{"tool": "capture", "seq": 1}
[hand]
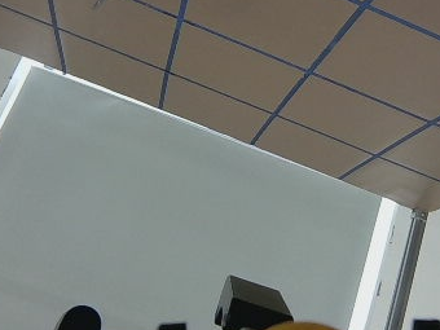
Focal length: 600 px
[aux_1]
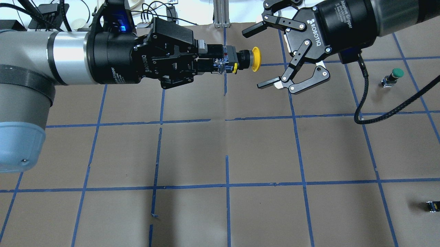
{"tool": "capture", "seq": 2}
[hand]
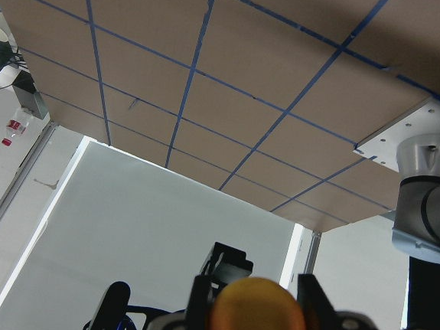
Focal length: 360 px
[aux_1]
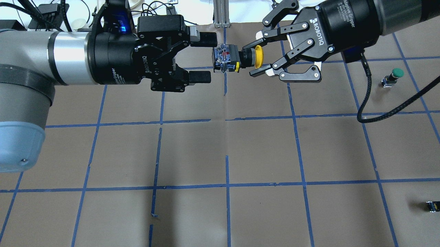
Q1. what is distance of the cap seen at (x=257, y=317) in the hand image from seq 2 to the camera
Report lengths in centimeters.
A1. 13.3

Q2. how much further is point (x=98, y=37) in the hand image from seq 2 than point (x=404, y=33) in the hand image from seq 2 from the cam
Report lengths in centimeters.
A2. 28.0

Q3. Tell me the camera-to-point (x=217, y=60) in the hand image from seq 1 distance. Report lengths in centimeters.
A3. 110.9

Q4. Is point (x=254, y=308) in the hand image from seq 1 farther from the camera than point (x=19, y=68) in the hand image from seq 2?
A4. No

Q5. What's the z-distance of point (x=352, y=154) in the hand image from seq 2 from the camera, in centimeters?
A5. 90.2

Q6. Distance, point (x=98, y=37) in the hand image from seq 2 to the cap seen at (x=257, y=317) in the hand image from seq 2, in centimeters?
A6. 82.9

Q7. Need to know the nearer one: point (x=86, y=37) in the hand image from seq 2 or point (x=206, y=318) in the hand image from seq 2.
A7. point (x=206, y=318) in the hand image from seq 2

